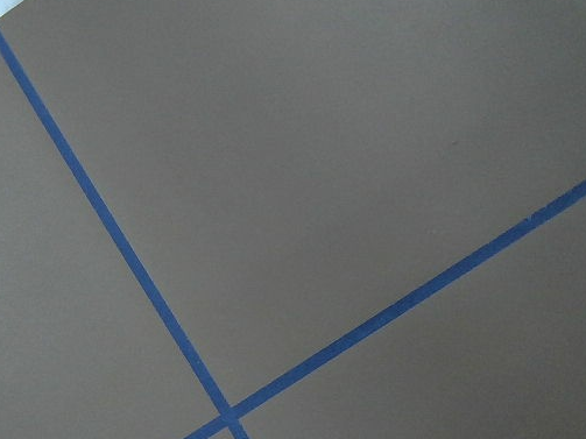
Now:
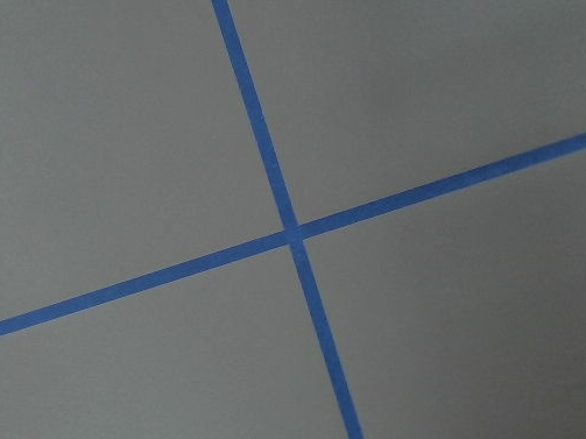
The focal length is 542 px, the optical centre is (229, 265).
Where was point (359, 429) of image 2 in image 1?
out of view
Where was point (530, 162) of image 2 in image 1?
[409, 305]
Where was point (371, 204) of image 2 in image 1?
[286, 374]
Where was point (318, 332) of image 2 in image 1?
out of view
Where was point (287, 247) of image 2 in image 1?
[227, 429]
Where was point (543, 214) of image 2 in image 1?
[435, 347]
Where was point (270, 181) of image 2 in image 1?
[198, 375]
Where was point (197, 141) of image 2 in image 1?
[131, 357]
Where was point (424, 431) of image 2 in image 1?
out of view
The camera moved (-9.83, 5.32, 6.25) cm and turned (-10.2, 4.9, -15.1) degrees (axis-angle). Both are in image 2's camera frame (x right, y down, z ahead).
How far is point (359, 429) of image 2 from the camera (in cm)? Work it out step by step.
In image 1: out of view, so can't triangulate
Depth by eye ≈ 36.5 cm
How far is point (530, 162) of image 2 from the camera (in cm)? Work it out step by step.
In image 1: (409, 305)
Lens distortion: small
Corrected for the turn = (409, 305) rotated by (10.2, -4.9, 15.1) degrees = (355, 248)
Disparity in x = 355 - 530 = -175 px
Pixels from centre = 355 - 229 = 126 px
Depth = (focal length · move right - pixels from centre · move ahead) / disparity = (542 · (-9.83) - 126 · 6.25) / (-175) = (-5327.86 - 787.5) / (-175) = -6115.36 / (-175) = 34.9 cm
